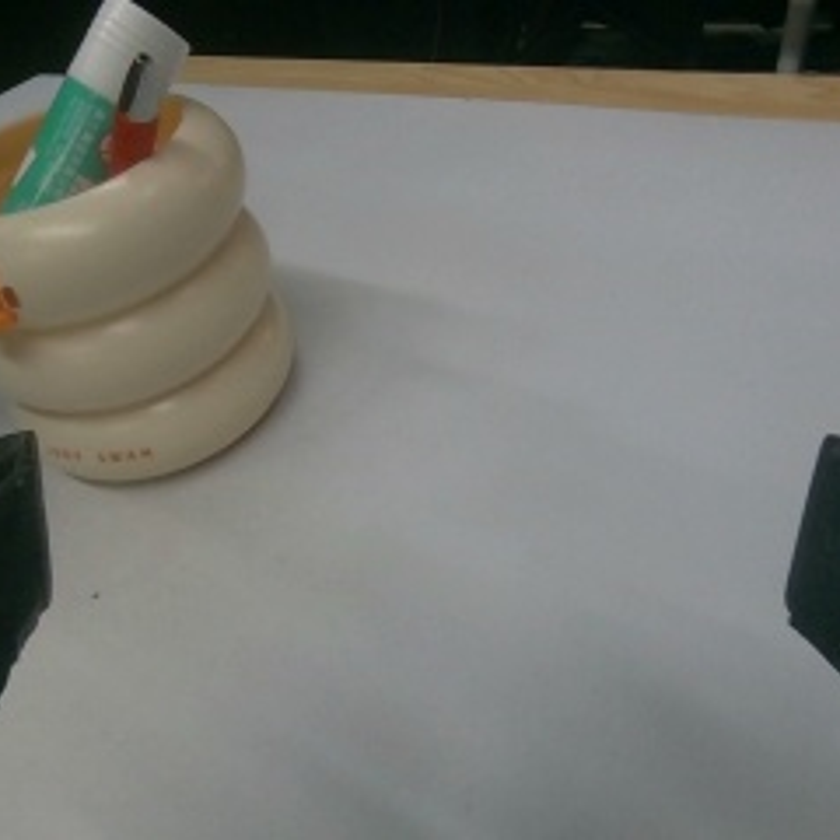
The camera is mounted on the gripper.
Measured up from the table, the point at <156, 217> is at 3.5 inches.
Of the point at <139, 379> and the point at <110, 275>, the point at <139, 379> is lower.
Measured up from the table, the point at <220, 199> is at 3.3 inches.
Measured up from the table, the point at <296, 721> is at 0.0 inches.
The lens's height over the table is 7.0 inches.
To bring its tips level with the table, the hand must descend 3.8 inches.
